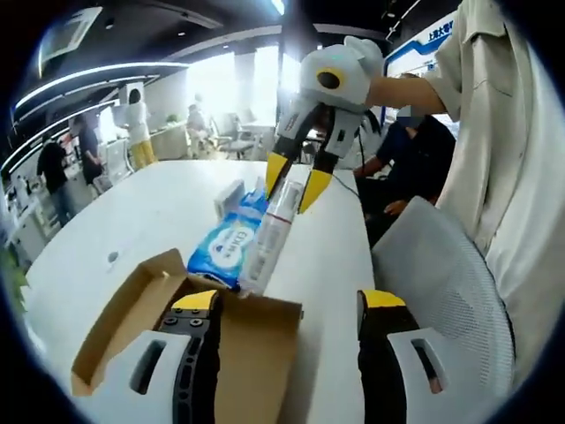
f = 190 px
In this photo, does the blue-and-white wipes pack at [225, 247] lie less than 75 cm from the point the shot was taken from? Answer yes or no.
yes
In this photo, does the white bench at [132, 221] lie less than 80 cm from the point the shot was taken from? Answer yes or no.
yes
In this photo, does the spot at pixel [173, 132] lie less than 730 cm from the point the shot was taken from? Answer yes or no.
yes
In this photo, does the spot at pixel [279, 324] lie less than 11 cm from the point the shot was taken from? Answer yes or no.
no
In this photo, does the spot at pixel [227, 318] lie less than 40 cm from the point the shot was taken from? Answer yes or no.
yes
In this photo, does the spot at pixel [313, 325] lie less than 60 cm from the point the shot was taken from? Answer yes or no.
yes
